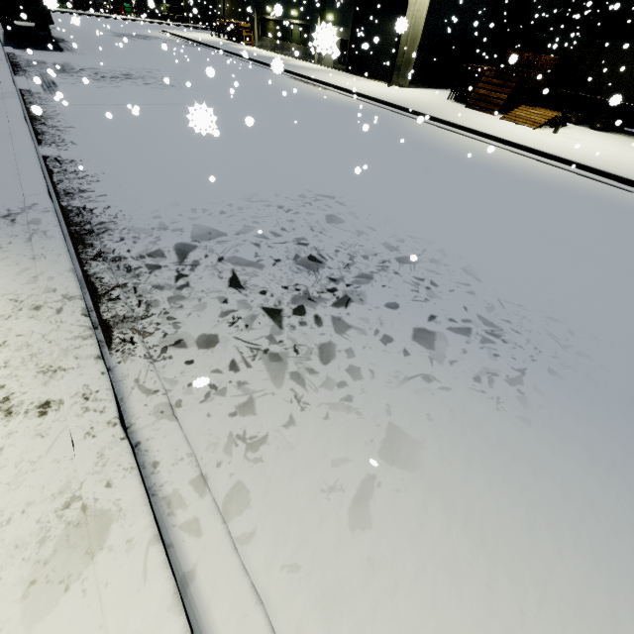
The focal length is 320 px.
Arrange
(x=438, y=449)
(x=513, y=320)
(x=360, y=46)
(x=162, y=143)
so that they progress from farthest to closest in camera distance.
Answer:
(x=360, y=46), (x=162, y=143), (x=513, y=320), (x=438, y=449)

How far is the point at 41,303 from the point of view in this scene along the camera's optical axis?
3.55 m

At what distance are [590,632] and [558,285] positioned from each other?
493 centimetres

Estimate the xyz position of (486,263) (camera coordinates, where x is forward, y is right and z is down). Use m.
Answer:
(5.87, 3.15, -1.00)

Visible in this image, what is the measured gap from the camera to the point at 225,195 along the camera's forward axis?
22.2 ft

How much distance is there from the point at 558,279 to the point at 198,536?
664cm

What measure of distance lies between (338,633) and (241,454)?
1.41m

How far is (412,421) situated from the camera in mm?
3279

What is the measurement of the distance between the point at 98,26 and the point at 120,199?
147 ft

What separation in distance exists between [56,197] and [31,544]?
5940 millimetres

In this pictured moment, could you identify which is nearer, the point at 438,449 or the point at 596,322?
the point at 438,449

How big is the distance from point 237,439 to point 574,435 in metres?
3.51

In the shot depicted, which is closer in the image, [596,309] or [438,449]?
[438,449]

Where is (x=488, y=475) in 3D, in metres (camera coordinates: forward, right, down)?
(2.96, 1.61, 1.49)

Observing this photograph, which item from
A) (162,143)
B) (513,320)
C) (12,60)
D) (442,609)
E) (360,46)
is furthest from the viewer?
(360,46)

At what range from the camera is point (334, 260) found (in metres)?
5.38

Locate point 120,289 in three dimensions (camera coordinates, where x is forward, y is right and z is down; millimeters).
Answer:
(4168, -2585, -358)

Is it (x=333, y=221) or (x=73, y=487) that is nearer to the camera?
(x=73, y=487)

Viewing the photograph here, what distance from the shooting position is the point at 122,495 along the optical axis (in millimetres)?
2252

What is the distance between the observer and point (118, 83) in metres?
13.9

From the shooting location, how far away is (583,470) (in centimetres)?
311

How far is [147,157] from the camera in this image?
7.91 metres

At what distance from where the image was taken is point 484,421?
133 inches
